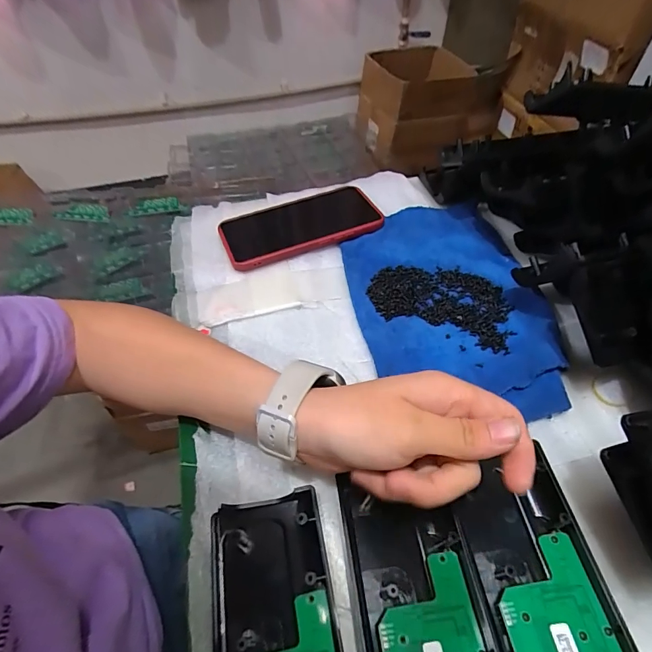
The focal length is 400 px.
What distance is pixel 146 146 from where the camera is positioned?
4.837 feet

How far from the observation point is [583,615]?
21.5 centimetres

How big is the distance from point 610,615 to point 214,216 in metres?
0.446

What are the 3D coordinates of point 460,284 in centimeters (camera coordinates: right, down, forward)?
(12.6, -3.8, 37.1)

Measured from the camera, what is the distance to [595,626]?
8.34 inches

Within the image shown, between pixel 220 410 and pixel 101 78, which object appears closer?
pixel 220 410

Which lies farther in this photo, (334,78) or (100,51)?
(334,78)

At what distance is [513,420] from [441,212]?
0.288 m

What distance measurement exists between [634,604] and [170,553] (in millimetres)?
367

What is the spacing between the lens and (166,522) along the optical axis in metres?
0.414

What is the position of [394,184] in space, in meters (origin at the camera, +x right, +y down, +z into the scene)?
(0.082, -0.169, 0.475)

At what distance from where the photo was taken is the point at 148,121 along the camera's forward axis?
1437mm

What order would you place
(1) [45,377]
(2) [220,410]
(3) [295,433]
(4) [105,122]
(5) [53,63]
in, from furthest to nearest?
(4) [105,122]
(5) [53,63]
(1) [45,377]
(2) [220,410]
(3) [295,433]

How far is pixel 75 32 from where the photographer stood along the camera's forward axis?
1.204 m

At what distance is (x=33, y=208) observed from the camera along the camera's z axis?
886 millimetres

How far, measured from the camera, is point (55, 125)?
4.416 feet

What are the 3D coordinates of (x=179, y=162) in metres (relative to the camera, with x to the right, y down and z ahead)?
(-0.538, -0.601, 1.461)

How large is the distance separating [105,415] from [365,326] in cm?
113.1

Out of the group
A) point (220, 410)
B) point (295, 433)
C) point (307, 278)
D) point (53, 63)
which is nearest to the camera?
point (295, 433)

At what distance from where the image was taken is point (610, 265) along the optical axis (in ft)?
0.877

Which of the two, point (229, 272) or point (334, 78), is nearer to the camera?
point (229, 272)

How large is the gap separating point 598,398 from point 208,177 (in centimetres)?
142.8

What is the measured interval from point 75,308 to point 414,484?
28.3 centimetres
